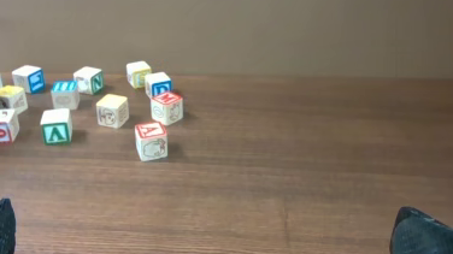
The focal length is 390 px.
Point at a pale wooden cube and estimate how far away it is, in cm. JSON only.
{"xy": [112, 106], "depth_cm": 48.4}
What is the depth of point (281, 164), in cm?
42.8
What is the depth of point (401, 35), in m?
0.609
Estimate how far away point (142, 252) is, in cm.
31.9
